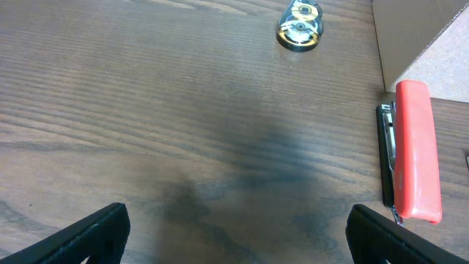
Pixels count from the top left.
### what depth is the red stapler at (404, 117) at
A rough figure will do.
17 centimetres

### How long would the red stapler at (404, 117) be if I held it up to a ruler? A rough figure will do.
10 centimetres

